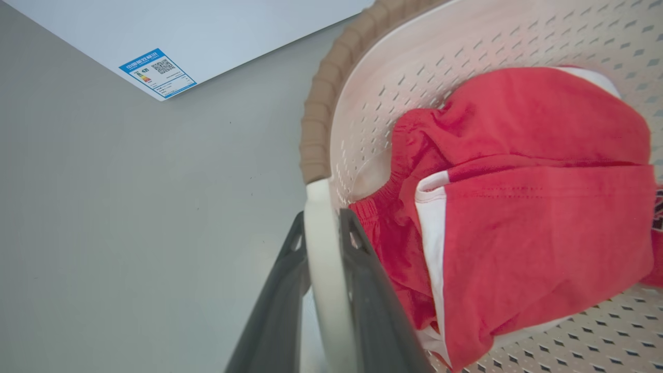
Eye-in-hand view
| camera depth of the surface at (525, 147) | 14.6 cm |
